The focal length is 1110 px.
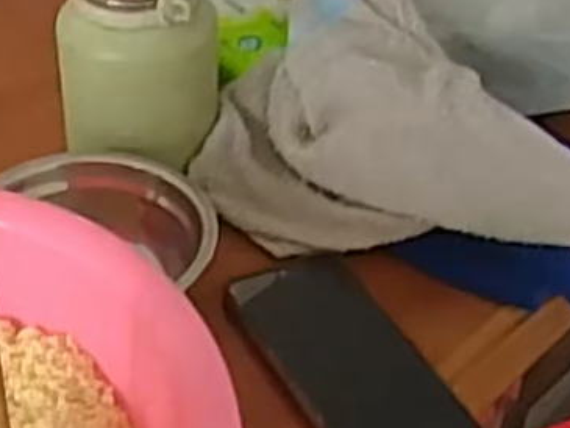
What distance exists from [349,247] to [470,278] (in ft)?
0.243

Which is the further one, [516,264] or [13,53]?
[13,53]

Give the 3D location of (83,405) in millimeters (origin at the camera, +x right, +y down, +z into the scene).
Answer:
(-96, 91, 520)

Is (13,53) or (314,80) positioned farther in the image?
(13,53)

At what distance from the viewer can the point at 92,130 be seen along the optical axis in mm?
697

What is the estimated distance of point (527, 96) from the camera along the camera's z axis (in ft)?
2.411

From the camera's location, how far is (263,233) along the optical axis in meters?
0.702

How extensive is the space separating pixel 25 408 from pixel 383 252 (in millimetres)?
260

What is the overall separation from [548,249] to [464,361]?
3.69 inches

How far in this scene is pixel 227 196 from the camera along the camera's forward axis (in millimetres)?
715

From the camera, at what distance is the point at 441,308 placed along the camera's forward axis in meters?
0.666

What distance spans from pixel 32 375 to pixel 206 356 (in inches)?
4.19

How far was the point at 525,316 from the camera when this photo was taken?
665mm

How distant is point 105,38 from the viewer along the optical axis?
2.216ft

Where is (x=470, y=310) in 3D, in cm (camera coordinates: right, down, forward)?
(10.8, 5.6, 66.5)

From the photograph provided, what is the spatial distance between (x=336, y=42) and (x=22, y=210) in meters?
0.244

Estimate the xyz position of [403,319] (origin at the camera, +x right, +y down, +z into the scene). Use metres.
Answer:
(0.069, 0.062, 0.661)

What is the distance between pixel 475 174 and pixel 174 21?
19.9cm

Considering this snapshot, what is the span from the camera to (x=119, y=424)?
1.684ft

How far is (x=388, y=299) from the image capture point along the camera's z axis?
0.669m

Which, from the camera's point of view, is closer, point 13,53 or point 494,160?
point 494,160
